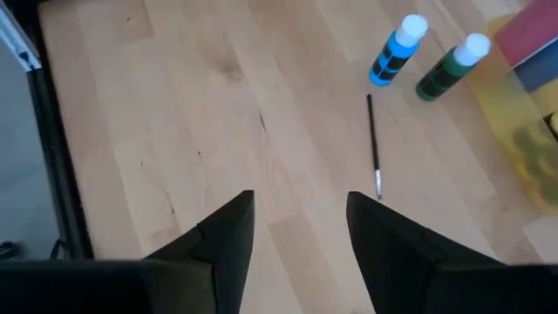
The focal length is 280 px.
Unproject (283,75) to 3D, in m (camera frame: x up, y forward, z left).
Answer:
(0.109, 0.385, -0.009)

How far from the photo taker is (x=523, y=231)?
0.339 metres

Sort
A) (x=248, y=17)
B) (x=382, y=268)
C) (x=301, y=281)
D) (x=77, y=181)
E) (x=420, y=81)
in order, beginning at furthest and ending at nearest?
(x=248, y=17), (x=420, y=81), (x=77, y=181), (x=301, y=281), (x=382, y=268)

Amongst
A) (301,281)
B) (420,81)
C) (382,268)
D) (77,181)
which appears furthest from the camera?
(420,81)

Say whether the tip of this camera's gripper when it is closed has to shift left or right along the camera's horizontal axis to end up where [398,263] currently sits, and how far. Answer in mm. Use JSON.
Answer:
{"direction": "right", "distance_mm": 19}

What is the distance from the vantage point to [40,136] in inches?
13.64

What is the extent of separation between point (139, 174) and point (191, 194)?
0.221ft

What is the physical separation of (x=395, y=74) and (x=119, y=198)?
371 millimetres

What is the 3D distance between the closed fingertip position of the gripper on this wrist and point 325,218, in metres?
0.235

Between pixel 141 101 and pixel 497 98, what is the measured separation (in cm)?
45.4

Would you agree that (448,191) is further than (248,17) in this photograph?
No

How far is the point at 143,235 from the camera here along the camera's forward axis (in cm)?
32.0

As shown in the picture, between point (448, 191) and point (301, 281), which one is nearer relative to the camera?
point (301, 281)

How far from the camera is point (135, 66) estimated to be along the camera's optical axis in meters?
0.380

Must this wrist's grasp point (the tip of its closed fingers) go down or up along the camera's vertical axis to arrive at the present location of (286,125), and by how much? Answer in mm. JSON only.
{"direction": "up", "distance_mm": 58}

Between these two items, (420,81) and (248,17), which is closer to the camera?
(420,81)

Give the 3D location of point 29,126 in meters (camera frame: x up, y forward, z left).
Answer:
(0.036, 0.349, 0.308)

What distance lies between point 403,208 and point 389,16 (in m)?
0.285

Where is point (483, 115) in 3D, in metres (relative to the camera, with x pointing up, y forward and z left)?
(0.054, 0.381, -0.279)

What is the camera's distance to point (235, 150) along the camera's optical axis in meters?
0.352

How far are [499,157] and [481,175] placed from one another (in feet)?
0.124

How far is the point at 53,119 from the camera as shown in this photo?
35.3 centimetres

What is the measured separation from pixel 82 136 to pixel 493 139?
0.529 metres

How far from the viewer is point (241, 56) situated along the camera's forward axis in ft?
1.283

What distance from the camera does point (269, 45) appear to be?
1.305ft

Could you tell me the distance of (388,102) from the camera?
381mm

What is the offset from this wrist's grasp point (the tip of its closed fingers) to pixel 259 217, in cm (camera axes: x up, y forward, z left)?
(-5.3, 22.1, 3.2)
